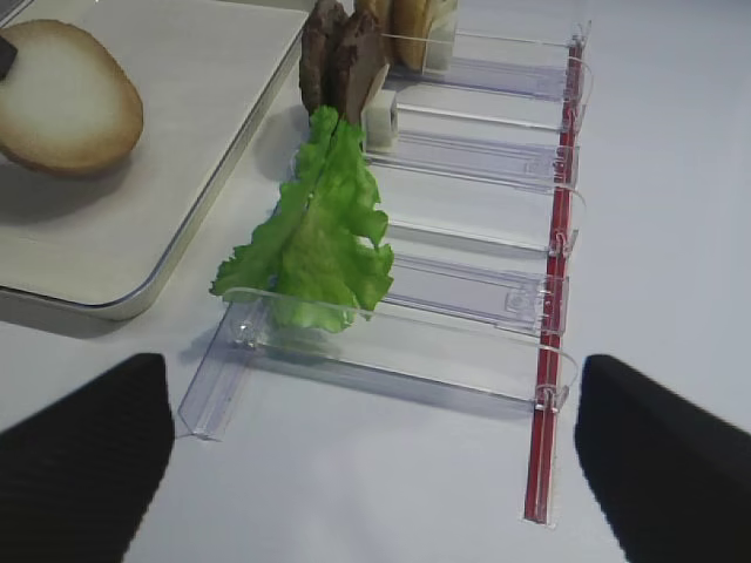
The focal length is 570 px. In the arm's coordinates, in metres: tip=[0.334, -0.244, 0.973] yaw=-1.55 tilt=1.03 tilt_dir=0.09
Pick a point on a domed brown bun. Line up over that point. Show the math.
Domed brown bun: at (72, 108)
Where the gripper would land: (417, 541)
Gap right in the image ≈ -0.193 m
Gap up in the image ≈ 0.228 m
Image right, in the arm's axes = (cos(yaw), sin(yaw)) = (cos(-1.55), sin(-1.55)) = (0.021, -1.000)
Image up, in the arm's axes = (-sin(yaw), cos(yaw)) = (1.000, 0.021)
Move = gap right · image right + gap up · image up = -0.193 · (0.021, -1.000) + 0.228 · (1.000, 0.021) = (0.224, 0.198) m
Goal = tip + move = (0.334, -0.244) + (0.224, 0.198) = (0.558, -0.046) m
Distance to move = √(0.224² + 0.198²) = 0.299 m
Lined up already (within 0.02 m)? 0.299 ≥ 0.02, so no
